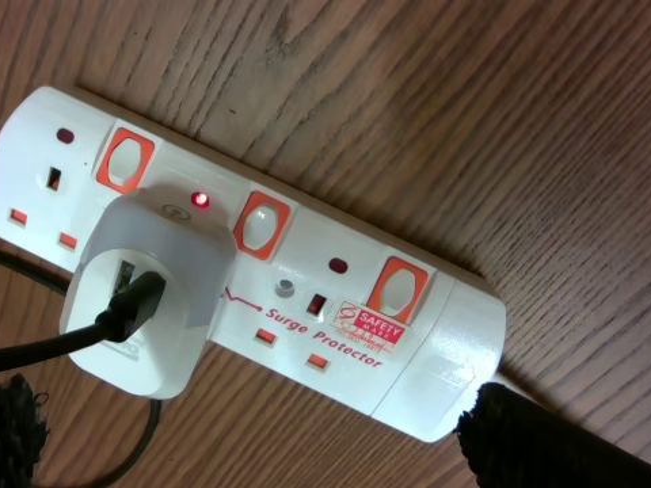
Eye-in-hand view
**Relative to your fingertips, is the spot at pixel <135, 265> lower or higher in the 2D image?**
higher

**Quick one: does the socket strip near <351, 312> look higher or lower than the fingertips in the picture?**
higher

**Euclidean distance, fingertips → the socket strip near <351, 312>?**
71mm

